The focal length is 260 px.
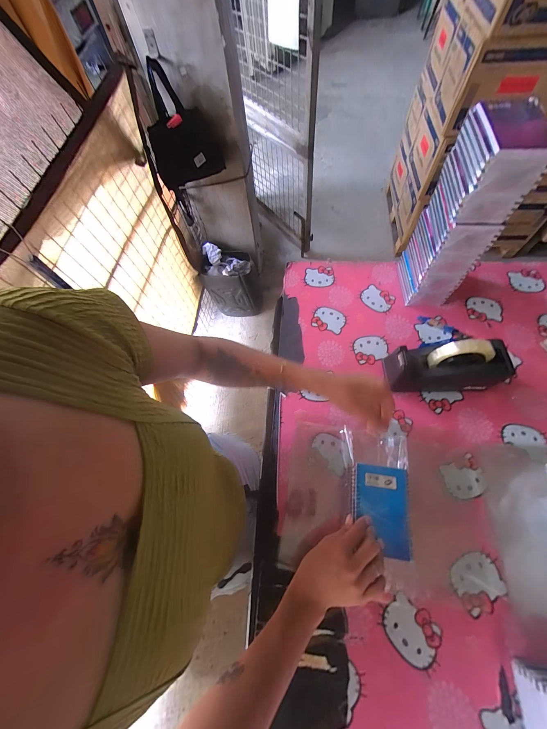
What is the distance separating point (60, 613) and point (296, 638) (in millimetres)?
310

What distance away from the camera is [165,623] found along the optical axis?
0.196 metres

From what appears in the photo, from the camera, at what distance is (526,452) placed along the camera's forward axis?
0.504 metres

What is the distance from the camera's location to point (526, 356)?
59.0 centimetres

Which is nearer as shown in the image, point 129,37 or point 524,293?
point 524,293

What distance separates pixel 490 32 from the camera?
3.422 ft

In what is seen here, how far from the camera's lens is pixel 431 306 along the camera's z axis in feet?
2.172

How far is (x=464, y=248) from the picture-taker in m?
0.505

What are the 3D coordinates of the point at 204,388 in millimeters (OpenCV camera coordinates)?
(-409, 140, 1570)

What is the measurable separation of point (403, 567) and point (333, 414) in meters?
0.275

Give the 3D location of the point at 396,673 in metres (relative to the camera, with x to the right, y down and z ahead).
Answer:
(0.181, 0.454, 0.389)

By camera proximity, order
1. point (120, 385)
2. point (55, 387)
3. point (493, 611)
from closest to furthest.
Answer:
point (55, 387) → point (120, 385) → point (493, 611)

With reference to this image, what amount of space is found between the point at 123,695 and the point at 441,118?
216.2 centimetres

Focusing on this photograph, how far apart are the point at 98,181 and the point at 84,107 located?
23.4 cm

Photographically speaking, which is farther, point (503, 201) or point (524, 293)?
point (524, 293)

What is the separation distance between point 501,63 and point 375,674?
205.0 cm

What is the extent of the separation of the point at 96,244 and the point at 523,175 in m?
1.016

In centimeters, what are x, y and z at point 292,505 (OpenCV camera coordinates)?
(3.6, 26.5, 49.7)

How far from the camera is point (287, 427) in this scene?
0.557 meters

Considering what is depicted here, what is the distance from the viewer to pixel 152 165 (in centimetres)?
107.0

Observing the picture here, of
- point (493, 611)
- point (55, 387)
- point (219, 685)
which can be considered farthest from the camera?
point (493, 611)

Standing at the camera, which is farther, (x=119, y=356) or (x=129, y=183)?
(x=129, y=183)

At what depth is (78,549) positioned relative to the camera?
171mm
